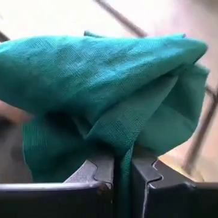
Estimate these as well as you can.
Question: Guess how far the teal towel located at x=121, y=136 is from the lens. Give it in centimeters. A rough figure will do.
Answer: 9 cm

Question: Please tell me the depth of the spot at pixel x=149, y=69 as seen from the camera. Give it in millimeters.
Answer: 104 mm

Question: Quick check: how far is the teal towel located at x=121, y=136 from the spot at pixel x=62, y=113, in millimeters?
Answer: 43 mm

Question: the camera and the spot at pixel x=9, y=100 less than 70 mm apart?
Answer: No

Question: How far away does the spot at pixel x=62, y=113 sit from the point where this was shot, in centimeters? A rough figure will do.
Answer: 12 cm

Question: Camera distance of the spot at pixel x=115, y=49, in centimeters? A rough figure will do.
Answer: 11 cm

